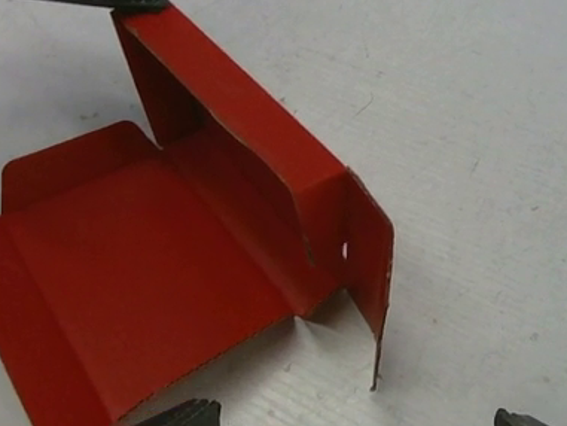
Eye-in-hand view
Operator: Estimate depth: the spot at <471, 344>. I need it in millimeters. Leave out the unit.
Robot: 231
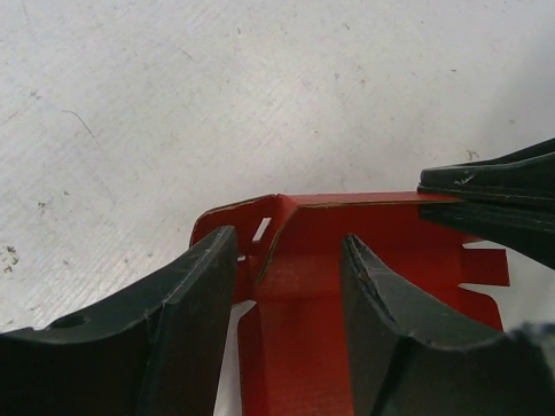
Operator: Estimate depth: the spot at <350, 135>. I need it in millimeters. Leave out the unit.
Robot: 265
